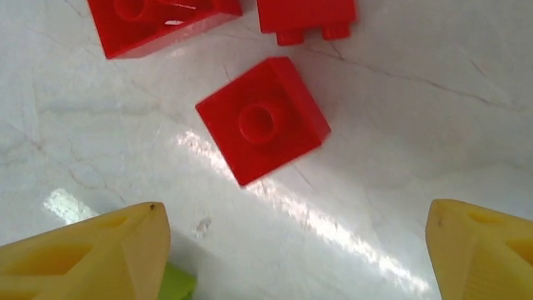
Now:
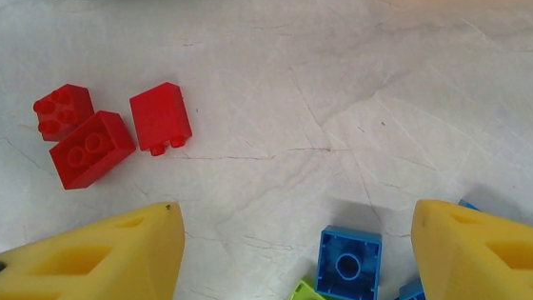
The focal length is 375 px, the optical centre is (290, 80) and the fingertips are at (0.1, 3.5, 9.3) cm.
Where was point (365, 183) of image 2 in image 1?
out of view
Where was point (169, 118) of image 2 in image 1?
out of view
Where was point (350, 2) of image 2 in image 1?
out of view
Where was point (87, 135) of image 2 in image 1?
out of view
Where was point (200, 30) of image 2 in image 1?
out of view
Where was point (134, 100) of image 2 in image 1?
out of view
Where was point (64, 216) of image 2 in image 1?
[98, 91]
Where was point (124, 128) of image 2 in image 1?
out of view
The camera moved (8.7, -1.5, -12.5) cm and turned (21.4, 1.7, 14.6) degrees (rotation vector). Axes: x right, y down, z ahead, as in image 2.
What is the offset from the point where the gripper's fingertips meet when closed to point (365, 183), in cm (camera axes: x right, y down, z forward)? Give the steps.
Match in image 1: out of view, so can't triangulate
Estimated depth ≈ 22.1 cm
Right of the camera = (x − centre x) × depth ÷ focal length = (365 − 290) × 22.1 ÷ 375 = 4.4 cm
Down from the camera = (y − centre y) × depth ÷ focal length = (183 − 80) × 22.1 ÷ 375 = 6.1 cm
Offset = (right, down, depth) − fingertips = (4.4, 6.1, 22.1) − (0.1, 3.5, 9.3) = (4.3, 2.6, 12.8) cm
Between the fingers? no
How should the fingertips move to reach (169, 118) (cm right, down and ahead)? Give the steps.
Match in image 1: out of view, so can't triangulate
Estimated depth ≈ 24.6 cm
Right of the camera = (x − centre x) × depth ÷ focal length = (169 − 290) × 24.6 ÷ 375 = -7.9 cm
Down from the camera = (y − centre y) × depth ÷ focal length = (118 − 80) × 24.6 ÷ 375 = 2.5 cm
Offset = (right, down, depth) − fingertips = (-7.9, 2.5, 24.6) − (0.1, 3.5, 9.3) = (-8.0, -1.0, 15.3) cm
Between the fingers? no
